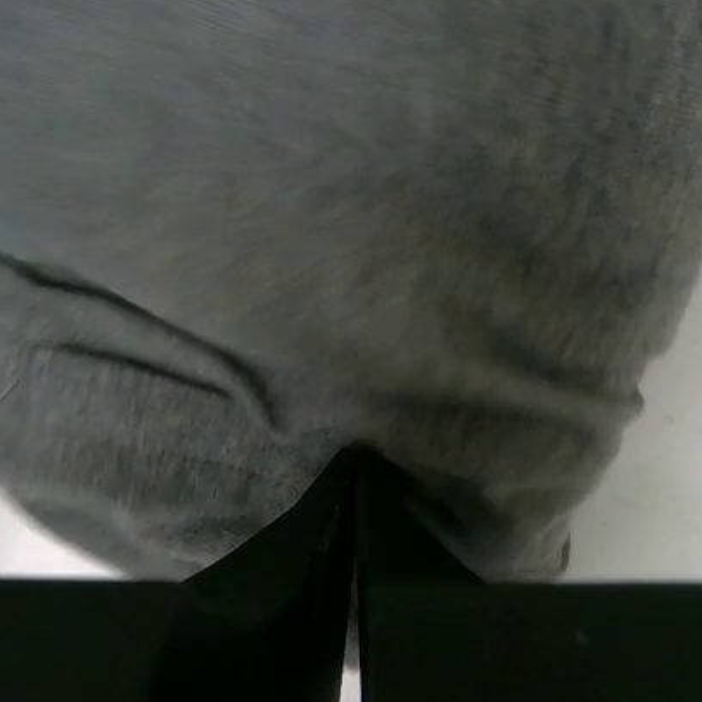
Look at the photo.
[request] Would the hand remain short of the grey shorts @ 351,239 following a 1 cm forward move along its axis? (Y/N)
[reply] Y
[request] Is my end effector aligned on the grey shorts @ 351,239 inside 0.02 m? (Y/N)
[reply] N
